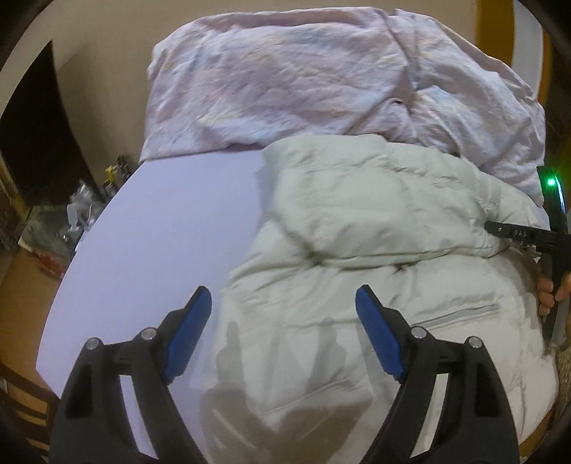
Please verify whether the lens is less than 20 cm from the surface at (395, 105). no
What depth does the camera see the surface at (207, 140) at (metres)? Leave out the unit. 0.368
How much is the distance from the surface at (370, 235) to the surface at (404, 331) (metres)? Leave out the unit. 0.130
